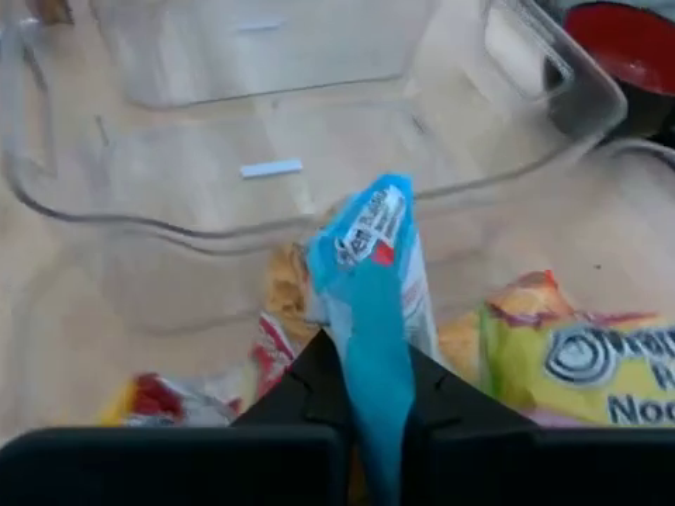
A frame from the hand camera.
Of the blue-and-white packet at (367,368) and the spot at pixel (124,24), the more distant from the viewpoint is the spot at pixel (124,24).
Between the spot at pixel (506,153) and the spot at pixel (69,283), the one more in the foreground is the spot at pixel (69,283).
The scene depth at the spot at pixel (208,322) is 9.0in.
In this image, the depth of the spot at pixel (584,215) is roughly 12.6in.
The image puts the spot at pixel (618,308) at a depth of 11.1in.
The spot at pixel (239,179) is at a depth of 11.3in.
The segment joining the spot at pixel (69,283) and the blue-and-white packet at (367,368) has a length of 8.3in.
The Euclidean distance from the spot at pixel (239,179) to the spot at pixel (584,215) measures 9.2in.
